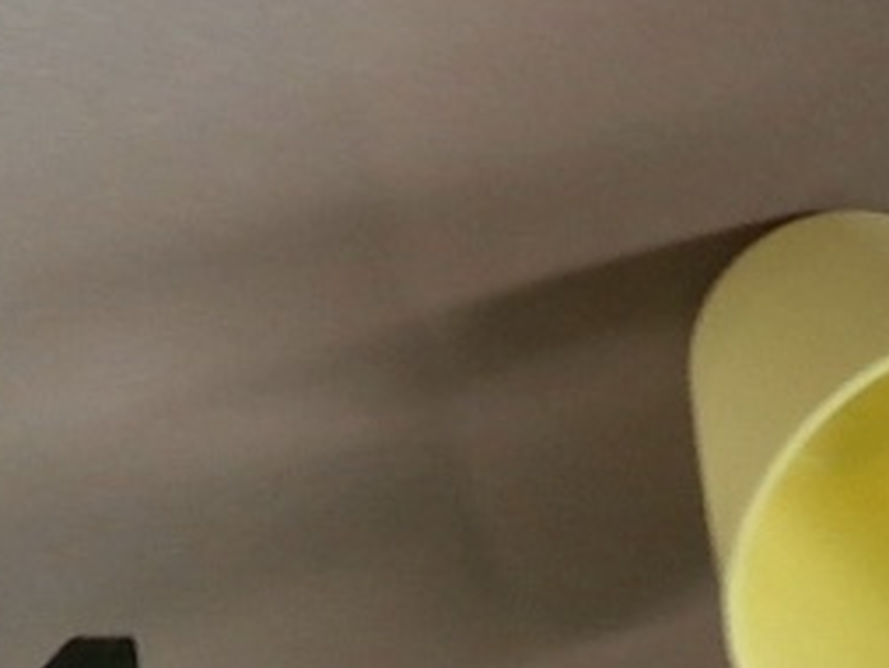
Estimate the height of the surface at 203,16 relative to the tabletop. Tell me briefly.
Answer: It's 0.0 centimeters up.
